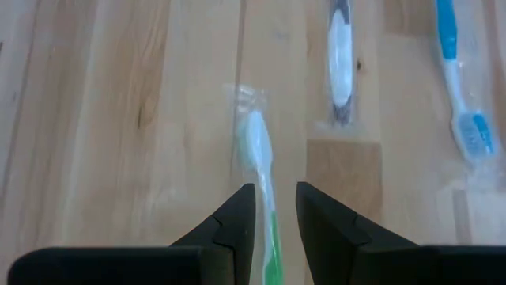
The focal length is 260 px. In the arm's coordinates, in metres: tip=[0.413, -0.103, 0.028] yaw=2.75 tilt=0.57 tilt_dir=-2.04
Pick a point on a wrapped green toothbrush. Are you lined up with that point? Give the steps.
Wrapped green toothbrush: pixel (259, 158)
Spot straight below the gripper: (270, 192)
Error right in the image ≈ -0.006 m
Error up in the image ≈ 0.019 m
Image right, in the arm's axes = (cos(yaw), sin(yaw)) = (cos(2.75), sin(2.75)) = (-0.924, 0.382)
Image up, in the arm's axes = (-sin(yaw), cos(yaw)) = (-0.382, -0.924)
Move = error right × image right + error up × image up = -0.006 × (-0.924, 0.382) + 0.019 × (-0.382, -0.924) = (-0.002, -0.020) m
Target = tip + move = (0.413, -0.103) + (-0.002, -0.020) = (0.411, -0.123) m
Length of the move = √((-0.002)² + (-0.020)²) = 0.02010 m
Lined up (within 0.02 m)? 0.02010 ≥ 0.02, so no
